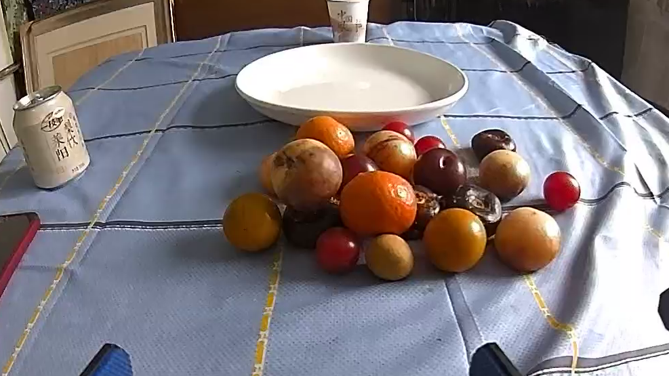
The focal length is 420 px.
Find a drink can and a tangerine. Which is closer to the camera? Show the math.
Drink can: pixel (43, 121), depth ≈ 32.0 cm
Tangerine: pixel (375, 200), depth ≈ 23.5 cm
Compare the depths: 23.5 < 32.0
Closer: tangerine
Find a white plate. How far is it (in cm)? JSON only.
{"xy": [367, 85], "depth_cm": 48.4}
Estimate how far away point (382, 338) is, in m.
0.202
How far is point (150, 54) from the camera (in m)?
0.717
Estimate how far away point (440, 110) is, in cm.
36.0
